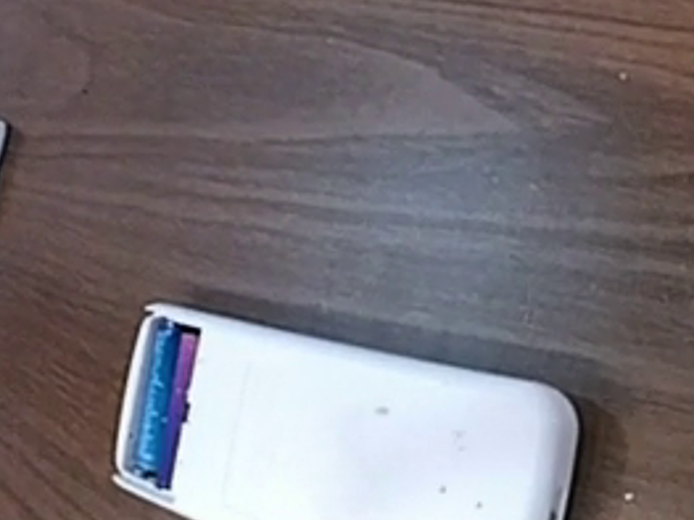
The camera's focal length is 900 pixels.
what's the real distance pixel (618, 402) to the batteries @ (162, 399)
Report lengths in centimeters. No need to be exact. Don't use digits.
thirteen centimetres
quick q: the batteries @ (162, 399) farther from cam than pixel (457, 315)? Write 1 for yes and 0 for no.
1
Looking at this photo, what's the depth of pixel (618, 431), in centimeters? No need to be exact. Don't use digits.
eighteen centimetres
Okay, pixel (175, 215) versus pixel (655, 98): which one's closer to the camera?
pixel (655, 98)
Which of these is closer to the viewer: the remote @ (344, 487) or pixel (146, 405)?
the remote @ (344, 487)
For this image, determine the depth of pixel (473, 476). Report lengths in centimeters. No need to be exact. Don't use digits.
eighteen centimetres
